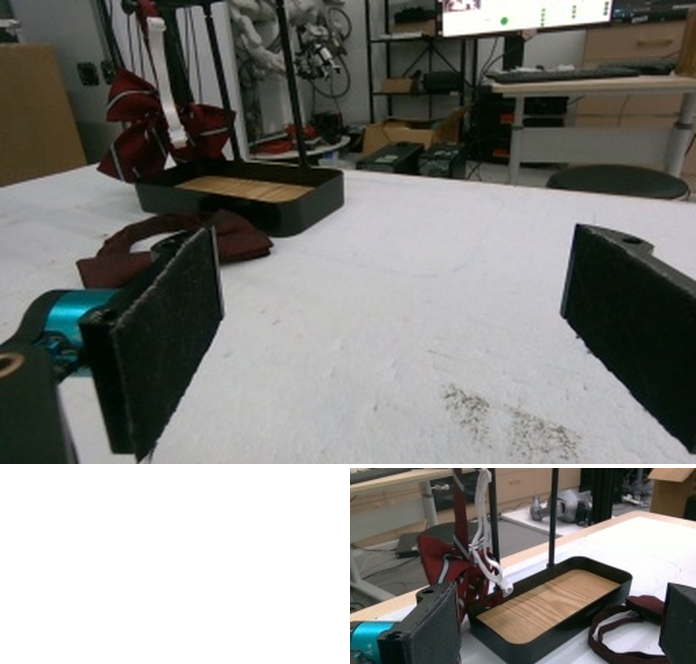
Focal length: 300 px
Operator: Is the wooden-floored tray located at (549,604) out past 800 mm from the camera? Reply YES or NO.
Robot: NO
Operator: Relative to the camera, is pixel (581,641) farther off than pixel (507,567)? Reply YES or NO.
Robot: NO
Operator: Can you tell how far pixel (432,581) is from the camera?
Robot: approximately 222 mm
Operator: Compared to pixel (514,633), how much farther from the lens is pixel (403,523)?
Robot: approximately 1556 mm
